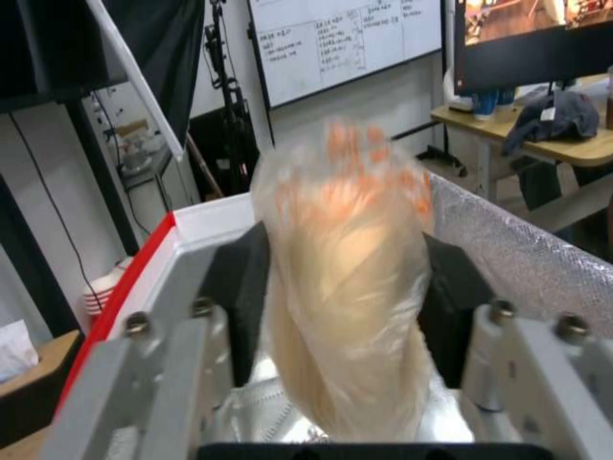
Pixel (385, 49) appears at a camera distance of 8 feet.
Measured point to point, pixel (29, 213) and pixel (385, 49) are 8 feet apart.
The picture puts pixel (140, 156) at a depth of 5 feet.
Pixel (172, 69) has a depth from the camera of 3 feet.
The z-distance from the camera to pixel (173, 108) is 4 feet.
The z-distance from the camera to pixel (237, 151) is 7 feet.
